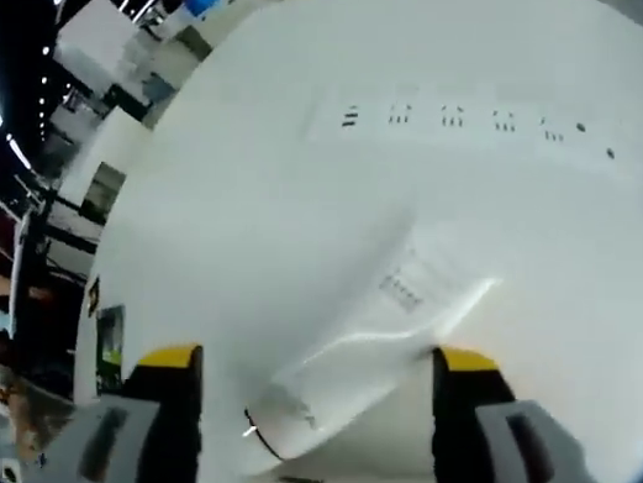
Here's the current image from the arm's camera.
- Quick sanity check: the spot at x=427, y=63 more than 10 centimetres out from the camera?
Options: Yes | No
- Yes
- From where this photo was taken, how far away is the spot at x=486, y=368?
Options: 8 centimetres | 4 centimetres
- 8 centimetres
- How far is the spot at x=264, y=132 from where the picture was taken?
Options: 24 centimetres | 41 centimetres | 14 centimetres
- 24 centimetres
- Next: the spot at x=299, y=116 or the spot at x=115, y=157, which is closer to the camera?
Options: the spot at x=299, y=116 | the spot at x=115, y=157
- the spot at x=299, y=116
